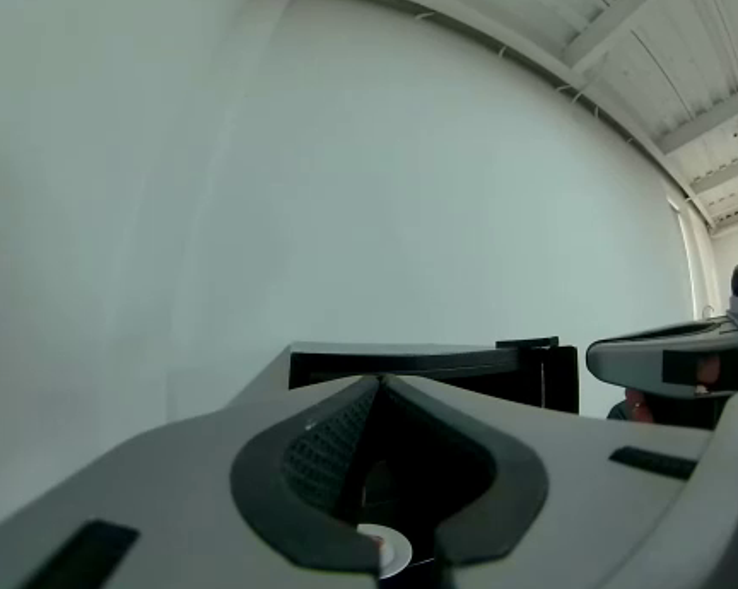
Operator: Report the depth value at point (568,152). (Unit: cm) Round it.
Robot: That's 115 cm.
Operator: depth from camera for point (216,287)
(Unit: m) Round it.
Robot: Roughly 0.62 m.
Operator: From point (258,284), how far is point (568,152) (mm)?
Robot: approx 1755 mm
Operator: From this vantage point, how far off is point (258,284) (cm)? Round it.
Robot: Looks like 66 cm.
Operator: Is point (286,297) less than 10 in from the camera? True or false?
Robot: False.
